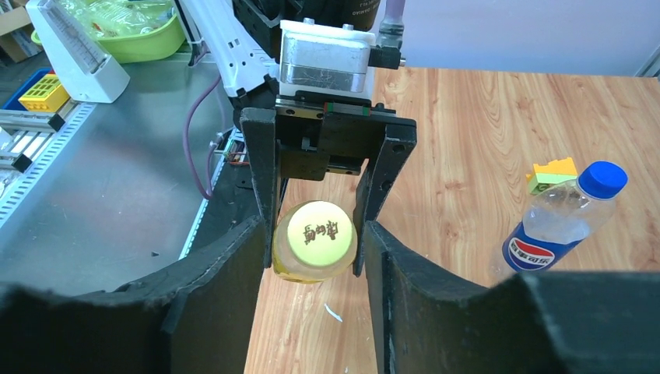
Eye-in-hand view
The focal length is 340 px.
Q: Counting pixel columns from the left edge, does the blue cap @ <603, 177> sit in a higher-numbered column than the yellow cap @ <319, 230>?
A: Yes.
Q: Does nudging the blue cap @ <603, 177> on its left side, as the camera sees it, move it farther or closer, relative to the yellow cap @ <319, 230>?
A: Farther.
